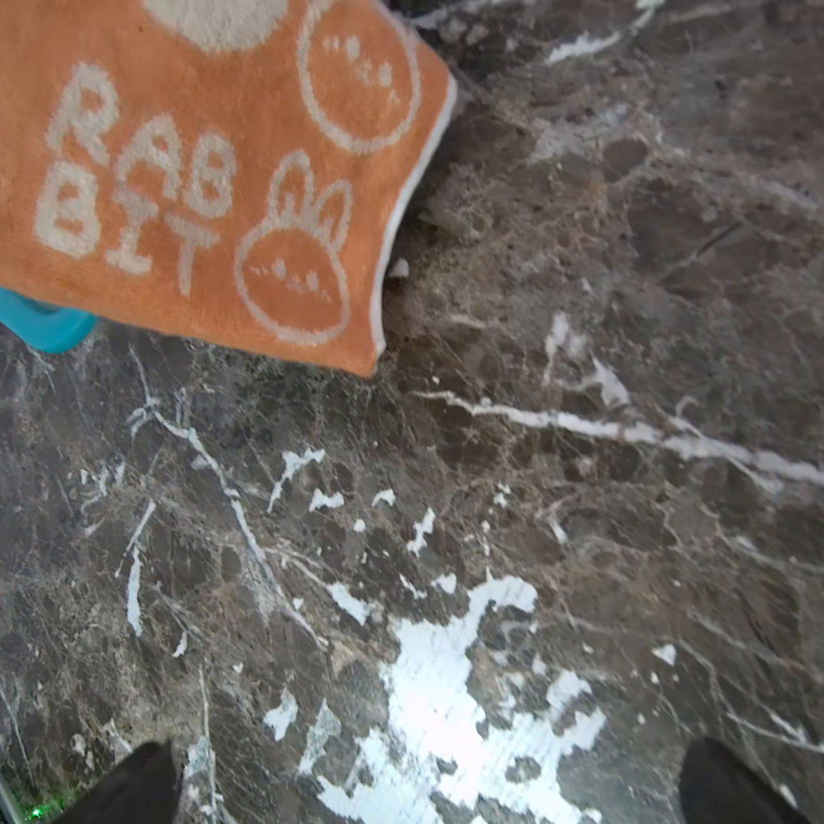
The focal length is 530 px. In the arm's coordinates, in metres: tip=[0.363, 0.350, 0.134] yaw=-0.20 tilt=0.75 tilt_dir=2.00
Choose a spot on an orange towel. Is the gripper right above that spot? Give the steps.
Orange towel: at (85, 163)
Going straight down, the gripper lands at: (573, 646)
Gap right in the image ≈ -0.114 m
Gap up in the image ≈ 0.146 m
Image right, in the arm's axes = (cos(yaw), sin(yaw)) = (cos(-0.20), sin(-0.20)) = (0.980, -0.199)
Image up, in the arm's axes = (-sin(yaw), cos(yaw)) = (0.199, 0.980)
Move = gap right × image right + gap up × image up = -0.114 × (0.980, -0.199) + 0.146 × (0.199, 0.980) = (-0.083, 0.166) m
Goal = tip + move = (0.363, 0.350) + (-0.083, 0.166) = (0.280, 0.516) m
Distance to move = √((-0.083)² + 0.166²) = 0.186 m
Lined up (within 0.02 m)? 0.186 ≥ 0.02, so no
